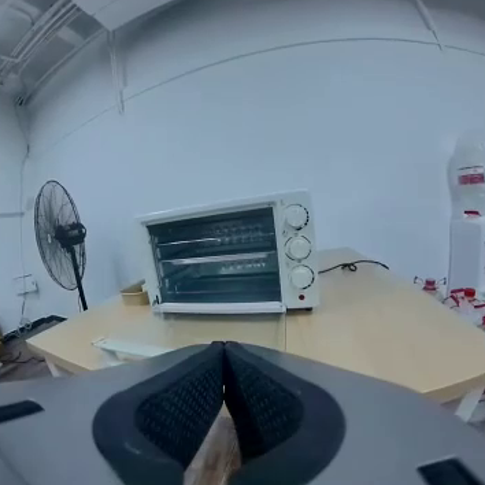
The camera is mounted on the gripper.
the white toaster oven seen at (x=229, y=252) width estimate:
24.9 cm
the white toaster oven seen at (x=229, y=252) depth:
48.7 cm
